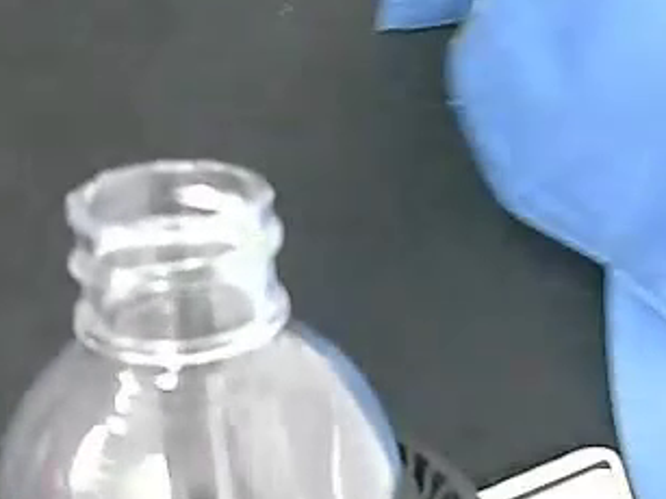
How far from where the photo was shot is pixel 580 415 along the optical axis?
30.8 centimetres

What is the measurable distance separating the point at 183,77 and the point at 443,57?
0.275ft

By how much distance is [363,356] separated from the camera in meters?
0.285

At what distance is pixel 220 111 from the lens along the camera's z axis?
282 millimetres

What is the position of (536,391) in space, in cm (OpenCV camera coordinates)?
(6.2, 4.3, 30.4)

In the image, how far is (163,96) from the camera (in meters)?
0.277

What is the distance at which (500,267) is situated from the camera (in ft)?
1.009

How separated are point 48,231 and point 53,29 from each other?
2.22 inches

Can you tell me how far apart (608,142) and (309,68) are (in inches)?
3.43

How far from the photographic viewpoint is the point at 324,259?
0.939ft

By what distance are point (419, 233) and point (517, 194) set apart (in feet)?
0.101

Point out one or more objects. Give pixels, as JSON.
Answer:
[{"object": "clear topless bottle", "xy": [191, 495]}]

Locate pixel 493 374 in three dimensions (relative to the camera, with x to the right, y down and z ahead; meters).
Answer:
(0.048, 0.038, 0.300)

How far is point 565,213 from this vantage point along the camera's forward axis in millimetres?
295

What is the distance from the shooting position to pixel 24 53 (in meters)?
0.265
